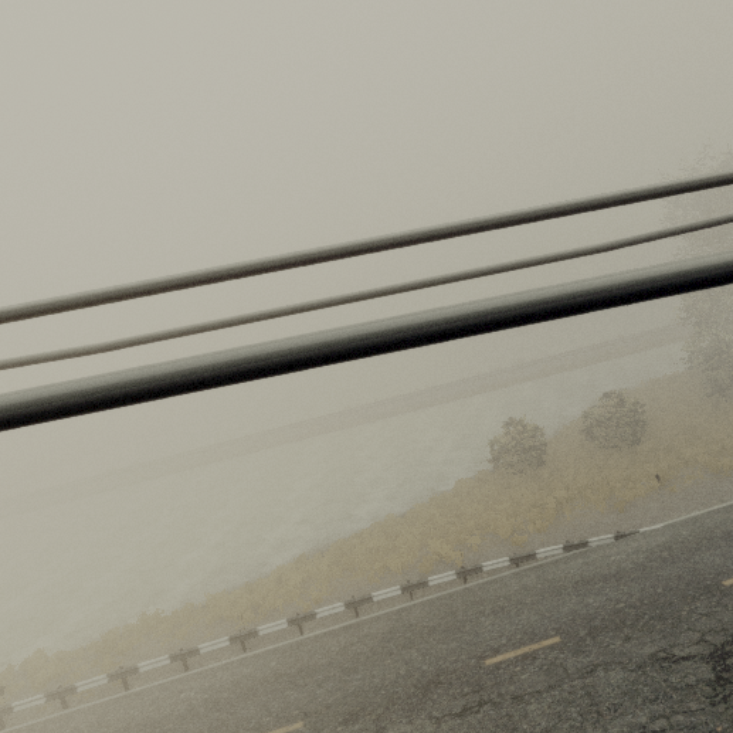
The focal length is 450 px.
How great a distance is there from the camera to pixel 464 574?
16.5 m

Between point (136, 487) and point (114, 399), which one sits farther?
point (136, 487)

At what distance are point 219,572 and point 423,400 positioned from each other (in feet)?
86.1

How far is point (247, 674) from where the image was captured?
15.5 meters

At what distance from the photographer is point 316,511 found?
28467mm

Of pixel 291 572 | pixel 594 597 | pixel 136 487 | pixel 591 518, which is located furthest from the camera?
pixel 136 487

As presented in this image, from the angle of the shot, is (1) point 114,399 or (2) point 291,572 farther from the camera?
(2) point 291,572

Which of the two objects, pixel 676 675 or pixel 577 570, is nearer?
pixel 676 675

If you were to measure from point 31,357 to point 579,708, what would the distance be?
13471 millimetres

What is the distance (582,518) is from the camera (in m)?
19.0

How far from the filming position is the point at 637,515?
1811 cm

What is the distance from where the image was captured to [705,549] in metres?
14.8

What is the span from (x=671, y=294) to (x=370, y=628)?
1740 centimetres

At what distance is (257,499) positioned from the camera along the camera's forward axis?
110 ft

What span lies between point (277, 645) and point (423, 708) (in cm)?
622

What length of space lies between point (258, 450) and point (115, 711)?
99.2 feet

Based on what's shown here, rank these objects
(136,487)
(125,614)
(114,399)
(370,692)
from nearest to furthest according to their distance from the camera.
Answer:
1. (114,399)
2. (370,692)
3. (125,614)
4. (136,487)

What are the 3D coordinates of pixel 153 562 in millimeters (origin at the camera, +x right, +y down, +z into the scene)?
(-12250, 11235, 27994)
